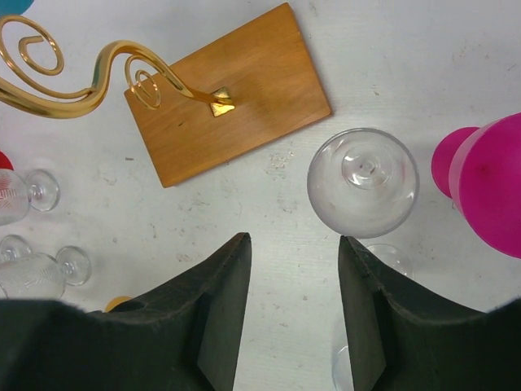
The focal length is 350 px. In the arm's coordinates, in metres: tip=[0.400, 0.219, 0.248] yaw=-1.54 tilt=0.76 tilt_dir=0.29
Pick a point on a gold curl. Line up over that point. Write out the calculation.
Gold curl: at (52, 109)
Where the gripper would land: (348, 180)
Offset right in the image ≈ -0.127 m
Offset up in the image ≈ 0.057 m
Image right, in the arm's axes = (cos(yaw), sin(yaw)) = (cos(-1.54), sin(-1.54)) = (0.031, -1.000)
Image up, in the arm's axes = (-sin(yaw), cos(yaw)) = (1.000, 0.031)
Move = offset right · image right + offset up · image up = -0.127 · (0.031, -1.000) + 0.057 · (1.000, 0.031) = (0.053, 0.129) m
New position = tip + move = (0.400, 0.219) + (0.053, 0.129) = (0.453, 0.348) m
Length of the move = √(0.053² + 0.129²) = 0.139 m
Lined up before moving (within 0.02 m)? 0.139 ≥ 0.02, so no
